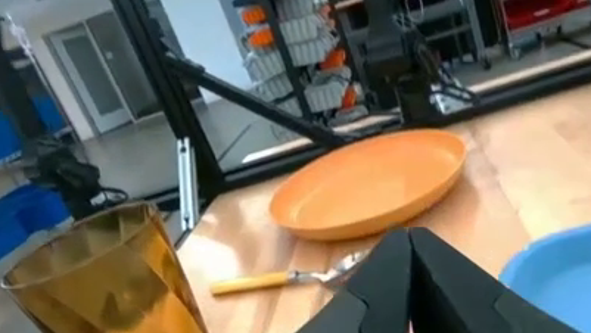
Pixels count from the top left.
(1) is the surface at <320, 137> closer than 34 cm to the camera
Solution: no
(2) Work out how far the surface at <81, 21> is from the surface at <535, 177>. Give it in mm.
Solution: 4998 mm
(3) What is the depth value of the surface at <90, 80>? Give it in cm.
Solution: 487.5 cm
